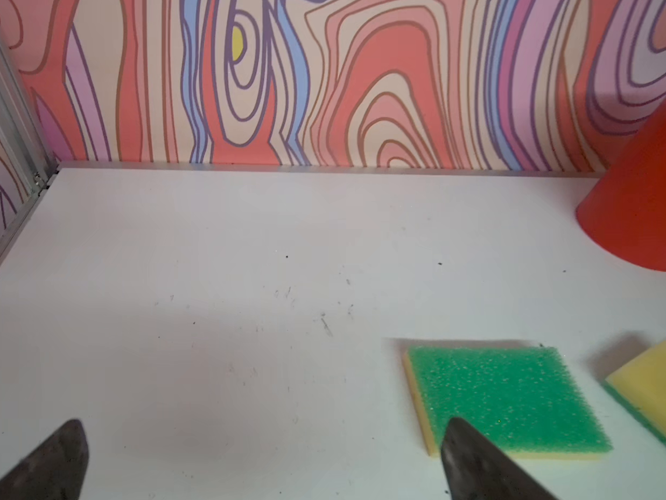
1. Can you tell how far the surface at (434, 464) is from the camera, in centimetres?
26
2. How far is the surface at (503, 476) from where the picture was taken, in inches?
3
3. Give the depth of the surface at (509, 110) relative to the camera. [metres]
0.50
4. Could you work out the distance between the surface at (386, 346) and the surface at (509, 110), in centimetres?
35
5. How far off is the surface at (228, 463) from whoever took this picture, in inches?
9
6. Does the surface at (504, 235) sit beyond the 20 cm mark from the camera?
yes
